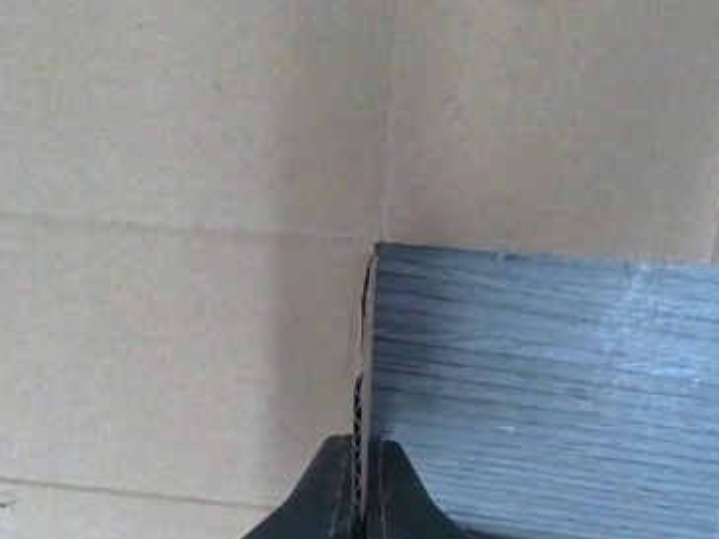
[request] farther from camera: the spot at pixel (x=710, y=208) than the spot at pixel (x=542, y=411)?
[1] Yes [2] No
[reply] [2] No
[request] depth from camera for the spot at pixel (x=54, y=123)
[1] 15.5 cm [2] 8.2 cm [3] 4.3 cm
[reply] [1] 15.5 cm
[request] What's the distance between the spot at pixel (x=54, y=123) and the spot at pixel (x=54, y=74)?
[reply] 0.9 cm.
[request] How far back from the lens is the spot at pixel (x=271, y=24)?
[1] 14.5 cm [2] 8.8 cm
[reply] [1] 14.5 cm
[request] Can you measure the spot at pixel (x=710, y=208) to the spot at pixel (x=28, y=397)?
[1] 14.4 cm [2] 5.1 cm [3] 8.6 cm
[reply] [1] 14.4 cm
